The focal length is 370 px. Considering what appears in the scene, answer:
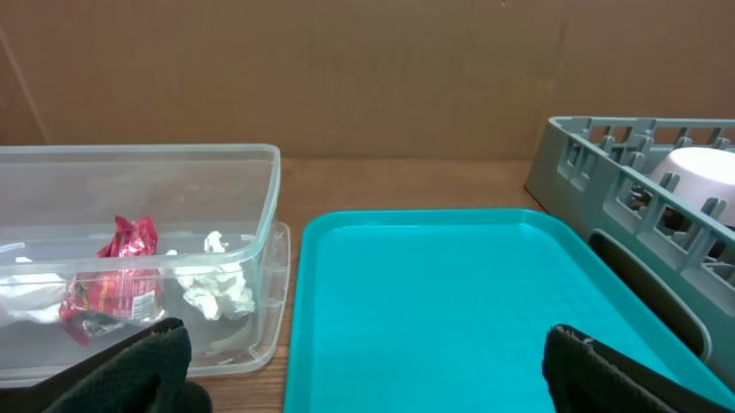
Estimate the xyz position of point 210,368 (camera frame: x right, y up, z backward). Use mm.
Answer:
(-111, -113, -259)

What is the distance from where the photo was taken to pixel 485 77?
1.857 ft

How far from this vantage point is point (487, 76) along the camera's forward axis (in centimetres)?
56.5

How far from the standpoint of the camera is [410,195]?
0.52 meters

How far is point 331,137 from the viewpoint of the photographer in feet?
1.98

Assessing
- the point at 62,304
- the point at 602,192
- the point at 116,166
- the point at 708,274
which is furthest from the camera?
the point at 602,192

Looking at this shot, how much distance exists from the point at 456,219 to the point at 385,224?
0.283ft

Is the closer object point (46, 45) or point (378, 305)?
point (378, 305)

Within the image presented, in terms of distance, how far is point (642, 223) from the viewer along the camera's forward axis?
34.5 cm

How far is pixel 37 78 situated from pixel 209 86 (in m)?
0.24

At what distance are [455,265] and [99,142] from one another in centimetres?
57.9

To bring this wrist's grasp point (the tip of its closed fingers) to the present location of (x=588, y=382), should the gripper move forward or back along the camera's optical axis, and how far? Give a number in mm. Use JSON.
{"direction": "back", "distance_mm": 18}

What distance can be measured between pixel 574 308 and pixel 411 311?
148 mm

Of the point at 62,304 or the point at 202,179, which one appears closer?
the point at 62,304

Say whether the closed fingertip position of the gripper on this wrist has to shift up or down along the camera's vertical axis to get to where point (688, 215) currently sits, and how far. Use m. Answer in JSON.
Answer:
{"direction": "up", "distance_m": 0.028}

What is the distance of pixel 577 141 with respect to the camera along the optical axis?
438mm

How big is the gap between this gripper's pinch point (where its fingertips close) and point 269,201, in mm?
200

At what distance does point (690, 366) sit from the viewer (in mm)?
274

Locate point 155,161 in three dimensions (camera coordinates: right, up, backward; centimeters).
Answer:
(-20.9, 4.6, -36.3)

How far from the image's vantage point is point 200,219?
1.334ft

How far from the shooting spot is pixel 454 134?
612 millimetres

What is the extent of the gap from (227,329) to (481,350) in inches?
7.61

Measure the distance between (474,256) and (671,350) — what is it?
0.573ft

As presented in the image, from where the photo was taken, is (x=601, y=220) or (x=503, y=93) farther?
(x=503, y=93)

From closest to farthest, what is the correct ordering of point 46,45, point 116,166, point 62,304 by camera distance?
1. point 62,304
2. point 116,166
3. point 46,45

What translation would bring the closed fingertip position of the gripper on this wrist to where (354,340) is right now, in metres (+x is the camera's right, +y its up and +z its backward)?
(-0.011, -0.072, -0.201)

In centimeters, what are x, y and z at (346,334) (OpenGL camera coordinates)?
(-1.8, -10.2, -30.1)
